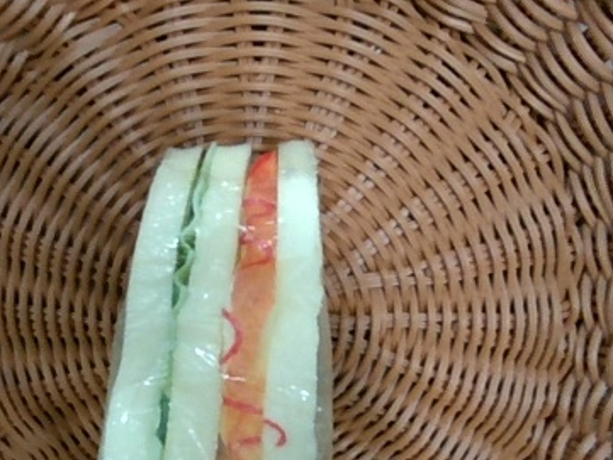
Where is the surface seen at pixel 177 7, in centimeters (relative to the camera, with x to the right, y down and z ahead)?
(-4.1, -7.0, 20.8)

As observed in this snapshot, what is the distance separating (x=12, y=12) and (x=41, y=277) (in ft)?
0.281

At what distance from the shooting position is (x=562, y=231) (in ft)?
0.739

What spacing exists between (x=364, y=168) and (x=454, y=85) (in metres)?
0.038

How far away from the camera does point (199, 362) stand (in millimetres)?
156

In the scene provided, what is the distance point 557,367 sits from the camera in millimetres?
232

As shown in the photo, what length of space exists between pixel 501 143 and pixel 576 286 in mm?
54

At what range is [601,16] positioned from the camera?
18.7cm

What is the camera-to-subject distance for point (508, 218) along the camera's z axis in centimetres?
22.4

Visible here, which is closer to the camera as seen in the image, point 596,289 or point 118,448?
point 118,448

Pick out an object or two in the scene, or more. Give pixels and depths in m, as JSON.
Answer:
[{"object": "sandwich", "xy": [216, 404], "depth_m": 0.151}]

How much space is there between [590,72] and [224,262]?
4.67 inches

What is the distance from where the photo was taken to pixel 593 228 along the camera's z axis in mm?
222

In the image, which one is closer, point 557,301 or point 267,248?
point 267,248

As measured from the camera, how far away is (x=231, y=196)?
18.5 cm

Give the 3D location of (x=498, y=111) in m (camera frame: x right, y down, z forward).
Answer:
(0.060, -0.038, 0.220)

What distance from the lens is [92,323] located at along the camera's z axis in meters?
0.219

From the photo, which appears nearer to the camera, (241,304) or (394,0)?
(241,304)
